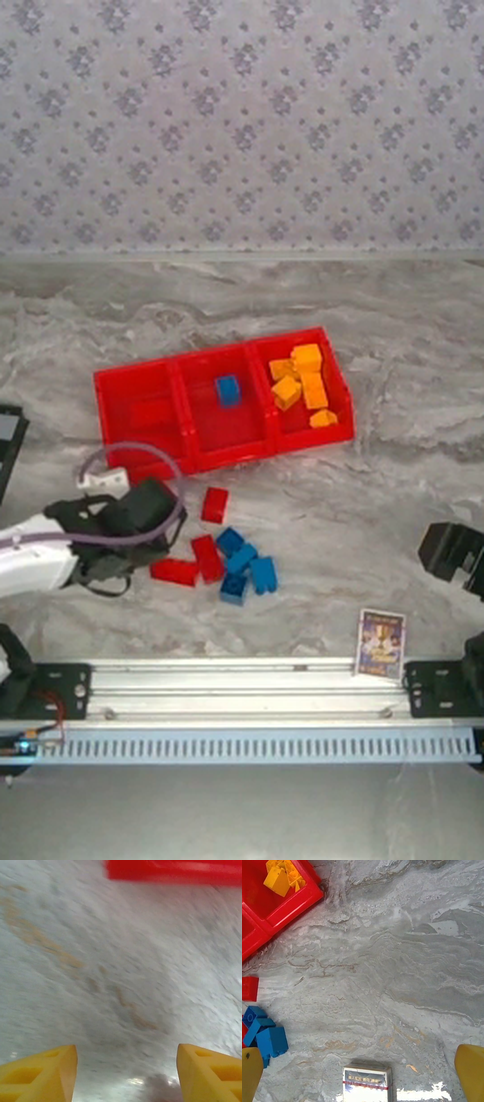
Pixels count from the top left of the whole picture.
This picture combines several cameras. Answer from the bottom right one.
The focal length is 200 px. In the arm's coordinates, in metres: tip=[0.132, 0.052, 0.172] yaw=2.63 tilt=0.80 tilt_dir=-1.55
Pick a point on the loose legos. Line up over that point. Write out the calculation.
Loose legos: at (260, 1034)
Spot straight below the gripper: (421, 1036)
Gap right in the image ≈ -0.243 m
Gap up in the image ≈ 0.002 m
Image right, in the arm's axes = (cos(yaw), sin(yaw)) = (cos(2.63), sin(2.63)) = (-0.872, 0.490)
Image up, in the arm's axes = (-sin(yaw), cos(yaw)) = (-0.490, -0.872)
Move = gap right × image right + gap up × image up = -0.243 × (-0.872, 0.490) + 0.002 × (-0.490, -0.872) = (0.211, -0.121) m
New position = tip + move = (0.132, 0.052) + (0.211, -0.121) = (0.343, -0.069) m
Distance to move = √(0.211² + (-0.121)²) = 0.243 m
Lined up before the move (within 0.02 m)? 0.243 ≥ 0.02, so no
